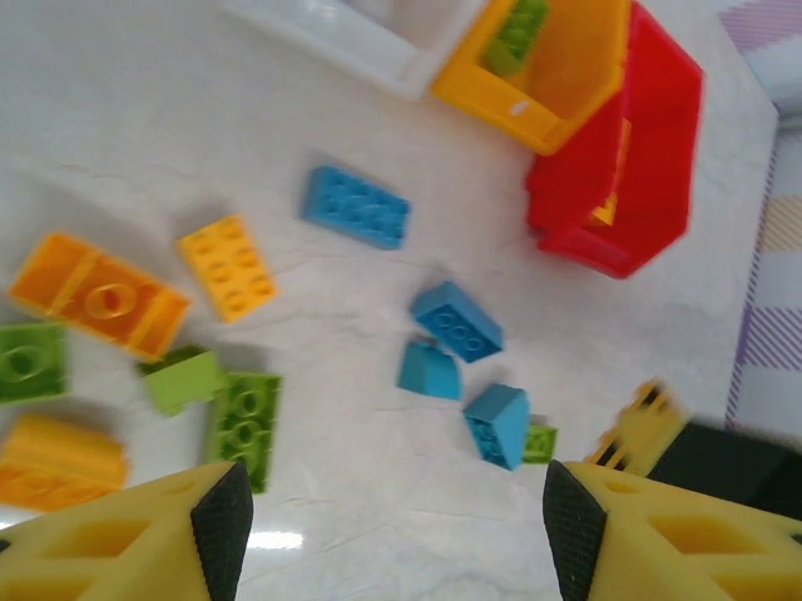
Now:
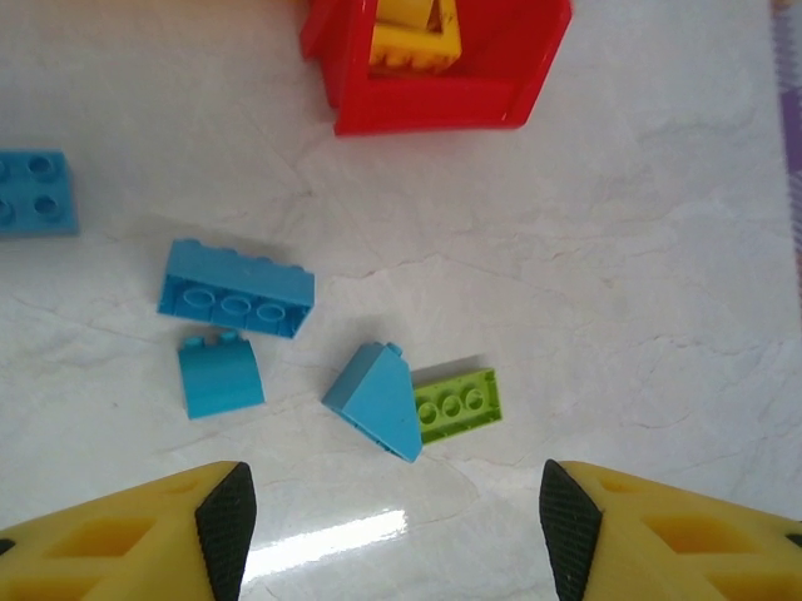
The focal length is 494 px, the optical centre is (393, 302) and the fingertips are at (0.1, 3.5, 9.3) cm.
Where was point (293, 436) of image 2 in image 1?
[442, 428]
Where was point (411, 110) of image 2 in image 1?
[582, 251]
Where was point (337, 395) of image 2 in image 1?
[480, 411]
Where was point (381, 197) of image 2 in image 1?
[531, 291]
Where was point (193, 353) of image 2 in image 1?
[429, 353]
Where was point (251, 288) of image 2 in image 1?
[480, 326]
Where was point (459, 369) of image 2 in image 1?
[534, 421]
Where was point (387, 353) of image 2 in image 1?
[521, 395]
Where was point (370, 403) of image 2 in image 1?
[504, 424]
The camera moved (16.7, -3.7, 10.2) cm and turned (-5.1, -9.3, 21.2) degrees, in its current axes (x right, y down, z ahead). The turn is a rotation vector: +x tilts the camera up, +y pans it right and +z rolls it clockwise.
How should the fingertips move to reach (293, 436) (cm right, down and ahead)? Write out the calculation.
Match in image 1: (442, 428)
Lens distortion: small
Without the rotation = (442, 428) rotated by (5.1, 9.3, -21.2) degrees = (557, 345)
Parallax in x = 557 - 293 = 264 px
Pixels from centre = 557 - 393 = 164 px
Depth = (focal length * move right - pixels from centre * move ahead) / parallax = (494 * 16.7 - 164 * 10.2) / 264 = (8249.8 - 1672.8) / 264 = 6577 / 264 = 24.9 cm
Right of the camera = (x - centre x) * depth / focal length = (293 - 393) * 24.9 / 494 = -5.0 cm
Down from the camera = (y - centre y) * depth / focal length = (436 - 302) * 24.9 / 494 = 6.8 cm
From the fingertips = (right, down, depth) - fingertips = (-5.0, 6.8, 24.9) - (0.1, 3.5, 9.3) = (-5.1, 3.3, 15.6) cm
Would the fingertips close on that exact spot? no
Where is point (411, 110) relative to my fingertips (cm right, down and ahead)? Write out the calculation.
Match in image 1: (582, 251)
Lens distortion: small
Without the rotation = (582, 251) rotated by (5.1, 9.3, -21.2) degrees = (640, 114)
Parallax in x = 640 - 411 = 229 px
Pixels from centre = 640 - 393 = 247 px
Depth = (focal length * move right - pixels from centre * move ahead) / parallax = (494 * 16.7 - 247 * 10.2) / 229 = (8249.8 - 2519.4) / 229 = 5730.4 / 229 = 25.0 cm
Right of the camera = (x - centre x) * depth / focal length = (411 - 393) * 25.0 / 494 = 0.9 cm
Down from the camera = (y - centre y) * depth / focal length = (110 - 302) * 25.0 / 494 = -9.7 cm
From the fingertips = (right, down, depth) - fingertips = (0.9, -9.7, 25.0) - (0.1, 3.5, 9.3) = (0.8, -13.2, 15.7) cm
Would the fingertips close on that exact spot? no
